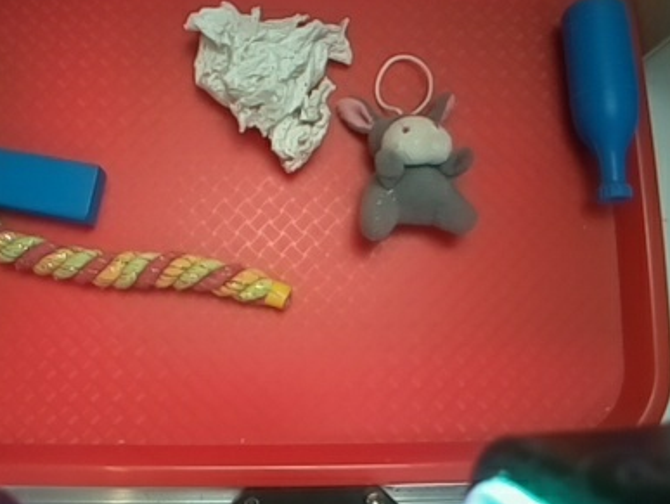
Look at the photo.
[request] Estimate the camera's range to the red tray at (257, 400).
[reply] 275 mm
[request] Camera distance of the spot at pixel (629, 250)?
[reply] 312 mm
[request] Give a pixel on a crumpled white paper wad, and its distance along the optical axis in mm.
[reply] (265, 73), 282 mm
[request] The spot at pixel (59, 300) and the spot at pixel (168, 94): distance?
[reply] 120 mm
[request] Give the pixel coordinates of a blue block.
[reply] (40, 186)
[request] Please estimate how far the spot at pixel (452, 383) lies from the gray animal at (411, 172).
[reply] 107 mm
